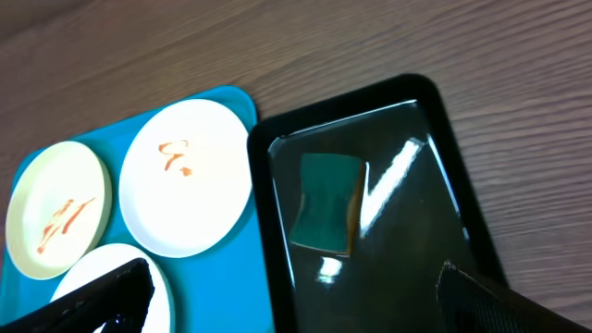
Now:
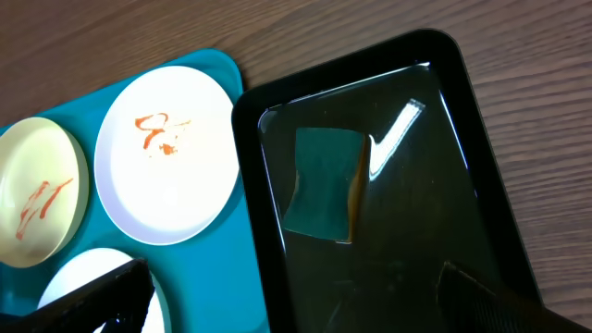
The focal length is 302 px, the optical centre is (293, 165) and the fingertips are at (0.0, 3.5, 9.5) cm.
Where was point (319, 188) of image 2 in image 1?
[321, 205]
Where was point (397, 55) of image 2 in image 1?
[388, 94]
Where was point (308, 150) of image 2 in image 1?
[312, 172]
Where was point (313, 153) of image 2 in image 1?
[316, 175]
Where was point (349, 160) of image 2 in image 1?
[347, 182]
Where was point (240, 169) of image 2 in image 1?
[253, 189]
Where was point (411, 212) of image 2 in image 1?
[402, 228]
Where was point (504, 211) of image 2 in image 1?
[481, 226]
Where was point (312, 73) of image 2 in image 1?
[316, 107]
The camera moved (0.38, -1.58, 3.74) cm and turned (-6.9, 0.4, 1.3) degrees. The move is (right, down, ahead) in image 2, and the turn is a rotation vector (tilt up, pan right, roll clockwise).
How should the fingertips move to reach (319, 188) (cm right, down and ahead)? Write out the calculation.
Same point in image 1: (321, 205)
Lens distortion: small
With the camera's turn undone = (321, 205) rotated by (6.9, -0.4, -1.3) degrees = (319, 168)
Shift in y = 168 − 188 = -20 px
Pixels from centre = 168 − 165 = 3 px
Depth = (focal length × move down − pixels from centre × move ahead) / shift = (302 × (-1.58) − 3 × 3.74) / (-20) = (-477.16 − 11.22) / (-20) = -488.38 / (-20) = 24.4 cm
Right of the camera = (x − centre x) × depth / focal length = (319 − 293) × 24.4 / 302 = 2.1 cm
Down from the camera = (y − centre y) × depth / focal length = (188 − 165) × 24.4 / 302 = 1.9 cm
From the fingertips = (right, down, depth) − fingertips = (2.1, 1.9, 24.4) − (0.0, 3.5, 9.5) = (2.1, -1.6, 14.9) cm
Between the fingers? no
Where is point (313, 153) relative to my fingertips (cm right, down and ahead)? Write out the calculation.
Same point in image 1: (316, 175)
Lens distortion: small, but the shift is too small to rely on once the turn is undone
Depth by eye ≈ 25.3 cm
Right of the camera = (x − centre x) × depth / focal length = (313 − 293) × 25.3 / 302 = 1.7 cm
Down from the camera = (y − centre y) × depth / focal length = (153 − 165) × 25.3 / 302 = -1.0 cm
From the fingertips = (right, down, depth) − fingertips = (1.7, -1.0, 25.3) − (0.0, 3.5, 9.5) = (1.7, -4.5, 15.8) cm
Between the fingers? no
